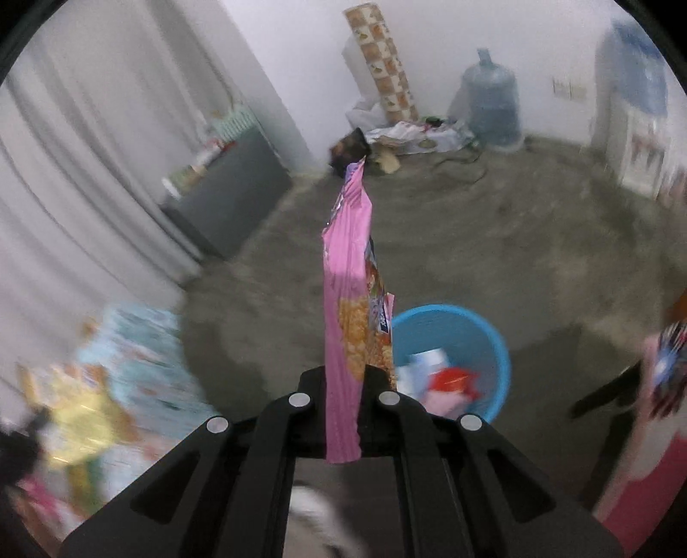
* **depth of the blue basket seen at column 454, row 330 (cm):** 47
* **the pink snack bag seen at column 350, row 266 z distance from camera (cm):** 9
* **pixel column 453, row 370 z-depth (cm):** 49
